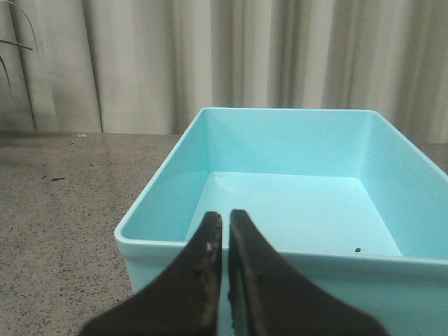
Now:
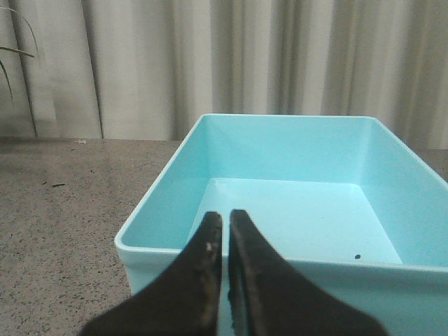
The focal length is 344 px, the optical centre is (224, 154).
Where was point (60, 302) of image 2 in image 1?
[60, 295]
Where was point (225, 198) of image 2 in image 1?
[225, 192]
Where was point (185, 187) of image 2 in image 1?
[185, 181]
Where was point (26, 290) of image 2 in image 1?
[27, 283]
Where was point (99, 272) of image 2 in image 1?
[99, 265]
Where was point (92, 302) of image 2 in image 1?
[93, 294]
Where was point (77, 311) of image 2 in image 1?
[77, 303]
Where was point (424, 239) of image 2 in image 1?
[424, 232]
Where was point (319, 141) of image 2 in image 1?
[319, 134]
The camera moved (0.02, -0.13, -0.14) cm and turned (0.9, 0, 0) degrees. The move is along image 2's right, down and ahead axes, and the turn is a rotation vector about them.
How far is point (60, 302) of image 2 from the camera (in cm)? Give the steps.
In image 1: (60, 295)
Lens distortion: small
Without the rotation = (60, 295) rotated by (-0.9, 0, 0) degrees = (59, 301)
Parallax in x = 59 - 60 = -1 px, too small to triangulate
Estimated depth ≈ 31.1 cm
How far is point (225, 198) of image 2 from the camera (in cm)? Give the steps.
In image 1: (225, 192)
Lens distortion: small
Without the rotation = (225, 192) rotated by (-0.9, 0, 0) degrees = (225, 197)
Parallax in y = 197 - 198 = -1 px, too small to triangulate
Estimated depth ≈ 46.1 cm
